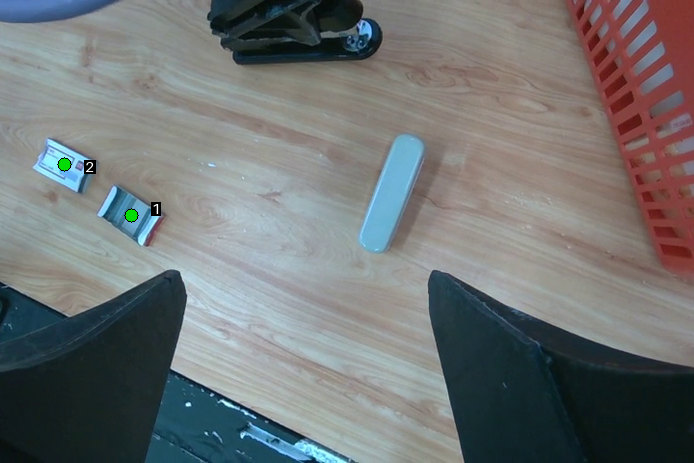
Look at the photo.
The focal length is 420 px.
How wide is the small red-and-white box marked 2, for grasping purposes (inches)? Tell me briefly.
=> The small red-and-white box marked 2: about 1.6 inches.
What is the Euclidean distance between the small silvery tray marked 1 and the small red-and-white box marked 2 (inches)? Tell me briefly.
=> Straight line: 4.0 inches.
